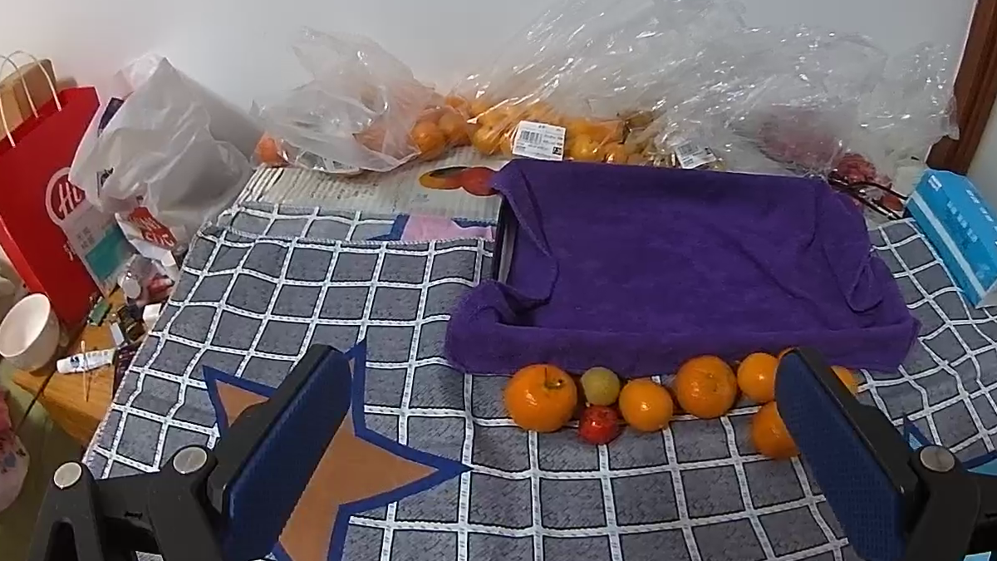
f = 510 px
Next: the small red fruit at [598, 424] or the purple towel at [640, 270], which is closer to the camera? The small red fruit
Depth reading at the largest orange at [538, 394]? Around 0.282 meters
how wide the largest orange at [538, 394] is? Around 0.043 meters
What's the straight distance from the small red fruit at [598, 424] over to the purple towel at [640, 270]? Around 0.156 meters
